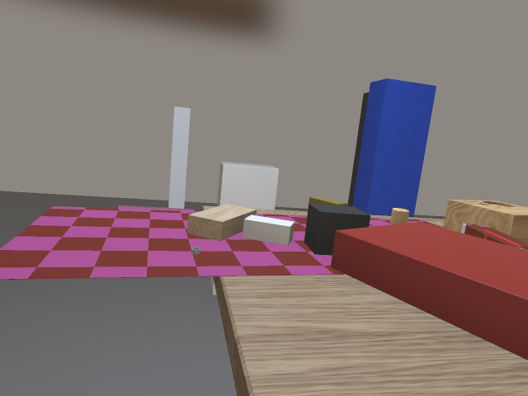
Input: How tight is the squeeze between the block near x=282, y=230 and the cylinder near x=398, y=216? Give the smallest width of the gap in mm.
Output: 222 mm
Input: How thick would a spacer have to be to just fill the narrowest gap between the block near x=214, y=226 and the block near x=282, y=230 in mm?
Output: 10 mm
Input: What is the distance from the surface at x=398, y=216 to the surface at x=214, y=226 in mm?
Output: 332 mm
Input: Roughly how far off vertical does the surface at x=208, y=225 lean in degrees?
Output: 0 degrees
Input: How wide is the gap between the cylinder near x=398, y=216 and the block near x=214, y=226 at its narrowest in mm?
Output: 245 mm
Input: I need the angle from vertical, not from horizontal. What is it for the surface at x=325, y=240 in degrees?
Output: 0 degrees
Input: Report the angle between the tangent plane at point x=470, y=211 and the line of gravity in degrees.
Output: 0 degrees
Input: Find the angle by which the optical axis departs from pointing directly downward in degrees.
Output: 80 degrees
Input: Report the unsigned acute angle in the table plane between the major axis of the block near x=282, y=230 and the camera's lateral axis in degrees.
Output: 15 degrees
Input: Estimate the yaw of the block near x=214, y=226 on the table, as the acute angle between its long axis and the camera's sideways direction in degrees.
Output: 67 degrees
